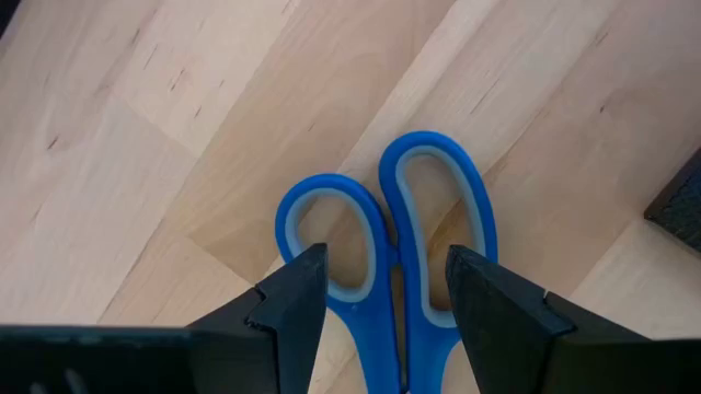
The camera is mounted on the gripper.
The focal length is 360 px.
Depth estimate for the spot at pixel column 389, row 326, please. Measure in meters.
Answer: Approx. 0.124 m.
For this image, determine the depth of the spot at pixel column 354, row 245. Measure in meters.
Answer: Approx. 0.133 m.
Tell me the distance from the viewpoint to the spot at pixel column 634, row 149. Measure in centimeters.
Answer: Approx. 12.2 cm.
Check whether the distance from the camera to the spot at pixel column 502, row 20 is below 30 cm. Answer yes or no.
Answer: Yes.
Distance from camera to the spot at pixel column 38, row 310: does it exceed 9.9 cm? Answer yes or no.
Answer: Yes.
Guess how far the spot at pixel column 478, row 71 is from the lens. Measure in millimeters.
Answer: Approx. 127 mm.
